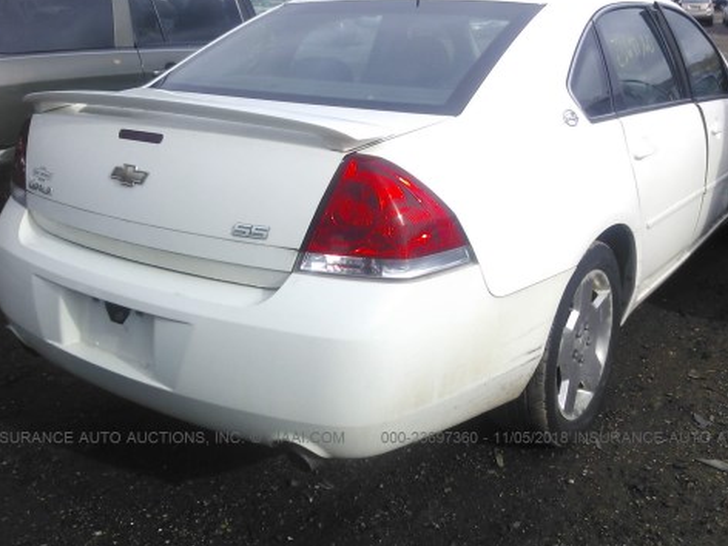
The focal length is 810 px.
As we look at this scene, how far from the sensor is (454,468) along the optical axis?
284 centimetres

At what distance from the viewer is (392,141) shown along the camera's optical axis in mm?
2209

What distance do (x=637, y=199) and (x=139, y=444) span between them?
2.07 m

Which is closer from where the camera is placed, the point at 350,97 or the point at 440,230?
the point at 440,230

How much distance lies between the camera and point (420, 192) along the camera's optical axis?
2148 mm

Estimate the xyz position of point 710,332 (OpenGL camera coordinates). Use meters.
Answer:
(1.66, -0.28, -3.90)

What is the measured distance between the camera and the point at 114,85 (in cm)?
478

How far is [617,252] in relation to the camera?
3.12 meters

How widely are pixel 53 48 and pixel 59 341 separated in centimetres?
255

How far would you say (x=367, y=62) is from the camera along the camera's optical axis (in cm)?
291

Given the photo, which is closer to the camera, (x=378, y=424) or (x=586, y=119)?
(x=378, y=424)

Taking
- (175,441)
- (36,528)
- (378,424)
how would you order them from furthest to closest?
(175,441)
(36,528)
(378,424)

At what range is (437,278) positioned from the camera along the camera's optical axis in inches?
83.5

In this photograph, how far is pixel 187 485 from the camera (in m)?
2.75

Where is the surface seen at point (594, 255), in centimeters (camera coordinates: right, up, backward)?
(80, 6, -279)

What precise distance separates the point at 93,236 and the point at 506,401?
4.55 feet

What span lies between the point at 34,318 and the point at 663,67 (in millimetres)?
2864

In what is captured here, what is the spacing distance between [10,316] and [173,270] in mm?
787

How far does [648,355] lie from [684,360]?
5.9 inches

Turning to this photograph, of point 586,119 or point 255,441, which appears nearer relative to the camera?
point 255,441

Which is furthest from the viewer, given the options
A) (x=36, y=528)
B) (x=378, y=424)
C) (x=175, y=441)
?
(x=175, y=441)

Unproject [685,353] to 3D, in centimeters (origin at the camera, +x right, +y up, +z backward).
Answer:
(145, -37, -367)

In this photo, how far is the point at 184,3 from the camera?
5.31 meters
